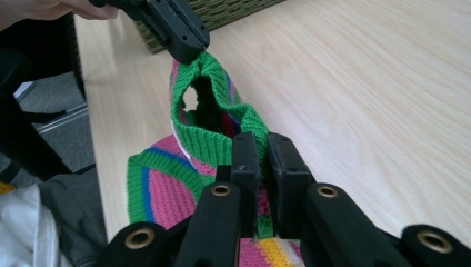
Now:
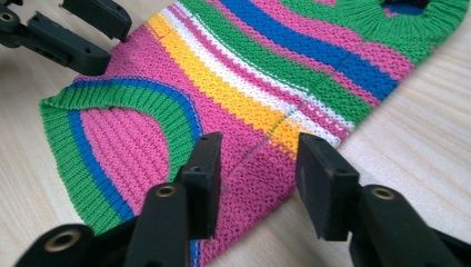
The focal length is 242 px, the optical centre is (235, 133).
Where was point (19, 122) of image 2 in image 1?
hidden
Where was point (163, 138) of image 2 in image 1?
hidden
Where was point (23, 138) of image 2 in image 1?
hidden
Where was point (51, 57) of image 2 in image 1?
moved
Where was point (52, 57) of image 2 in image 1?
moved
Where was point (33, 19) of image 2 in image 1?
moved
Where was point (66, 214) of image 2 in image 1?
hidden
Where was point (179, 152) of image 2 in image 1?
hidden
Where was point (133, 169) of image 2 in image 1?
hidden
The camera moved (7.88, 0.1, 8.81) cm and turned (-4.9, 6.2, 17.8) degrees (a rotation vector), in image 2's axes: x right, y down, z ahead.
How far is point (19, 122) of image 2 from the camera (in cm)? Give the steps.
In image 1: hidden, so can't triangulate
Depth ≈ 17.9 cm
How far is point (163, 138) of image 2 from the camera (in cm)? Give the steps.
In image 1: hidden, so can't triangulate
Depth ≈ 14.3 cm
